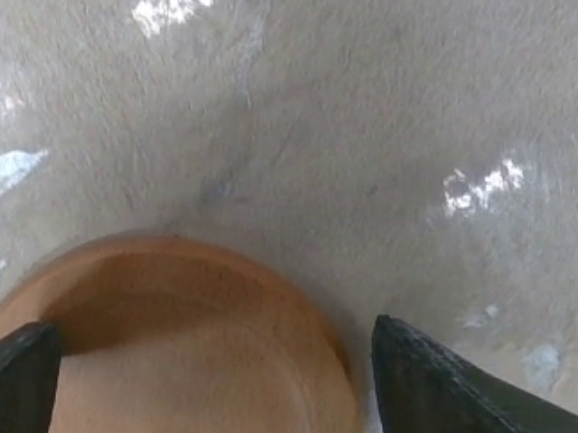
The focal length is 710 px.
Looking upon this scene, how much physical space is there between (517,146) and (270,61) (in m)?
0.051

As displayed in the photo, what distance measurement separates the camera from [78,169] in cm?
14.2

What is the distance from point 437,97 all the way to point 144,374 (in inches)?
3.25

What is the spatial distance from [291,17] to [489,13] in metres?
0.036

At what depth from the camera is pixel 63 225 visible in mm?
145

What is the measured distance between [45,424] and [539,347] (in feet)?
0.344

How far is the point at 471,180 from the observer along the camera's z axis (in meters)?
0.144

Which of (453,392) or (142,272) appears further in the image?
(142,272)

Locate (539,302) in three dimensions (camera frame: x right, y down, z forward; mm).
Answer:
(52, 18, 152)

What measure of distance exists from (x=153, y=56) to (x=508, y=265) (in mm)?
83

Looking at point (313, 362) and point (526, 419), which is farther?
point (313, 362)

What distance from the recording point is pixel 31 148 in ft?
0.460

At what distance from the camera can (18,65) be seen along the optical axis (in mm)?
135

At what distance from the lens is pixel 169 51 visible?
0.442ft

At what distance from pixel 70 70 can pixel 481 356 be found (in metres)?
0.105

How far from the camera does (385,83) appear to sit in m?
0.137

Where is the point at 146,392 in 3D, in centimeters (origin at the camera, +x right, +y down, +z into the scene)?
(-3.1, 3.9, 15.1)

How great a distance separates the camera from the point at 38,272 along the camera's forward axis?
0.486 ft

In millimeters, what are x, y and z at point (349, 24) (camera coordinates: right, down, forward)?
(11, -35, 134)

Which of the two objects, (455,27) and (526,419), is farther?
(455,27)

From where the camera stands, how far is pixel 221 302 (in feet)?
0.477
